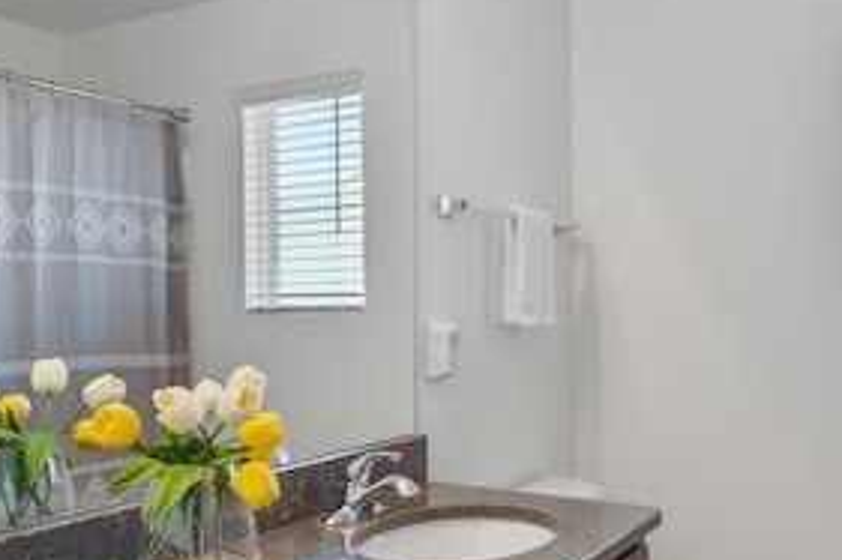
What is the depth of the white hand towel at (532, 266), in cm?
234.6
